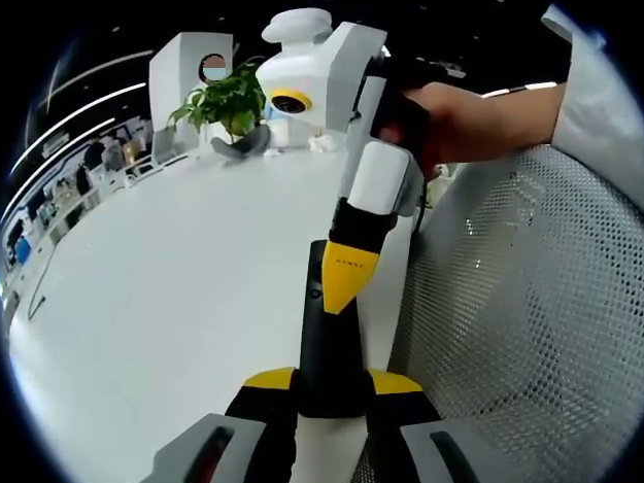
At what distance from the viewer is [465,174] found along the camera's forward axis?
171mm

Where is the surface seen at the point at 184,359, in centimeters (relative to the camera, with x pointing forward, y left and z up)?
(12.1, 10.4, -8.4)

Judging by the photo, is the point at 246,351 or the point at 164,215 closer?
the point at 246,351

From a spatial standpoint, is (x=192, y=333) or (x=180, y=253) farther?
(x=180, y=253)

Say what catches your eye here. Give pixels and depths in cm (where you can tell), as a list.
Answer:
- white box (191, 68)
- potted green plant (225, 98): 48.1 cm
- long black remote (329, 341): 12.1 cm
- white table (169, 285): 18.3 cm

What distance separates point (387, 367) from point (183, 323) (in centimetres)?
16.3

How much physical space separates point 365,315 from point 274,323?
6.8 centimetres

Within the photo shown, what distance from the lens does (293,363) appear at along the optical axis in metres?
0.124

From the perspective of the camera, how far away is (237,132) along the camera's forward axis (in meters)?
0.575

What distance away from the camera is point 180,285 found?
7.21 inches

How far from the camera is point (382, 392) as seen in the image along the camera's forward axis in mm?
74

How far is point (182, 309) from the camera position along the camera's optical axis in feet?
0.524

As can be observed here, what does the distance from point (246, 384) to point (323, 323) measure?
6.4 cm

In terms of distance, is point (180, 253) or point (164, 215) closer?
point (180, 253)

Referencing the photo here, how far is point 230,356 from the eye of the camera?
0.127 metres

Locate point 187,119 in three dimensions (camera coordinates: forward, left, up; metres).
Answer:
(0.545, 0.457, 0.419)

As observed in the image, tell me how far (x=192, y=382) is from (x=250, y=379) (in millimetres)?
69

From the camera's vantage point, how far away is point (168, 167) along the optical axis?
69.9 cm
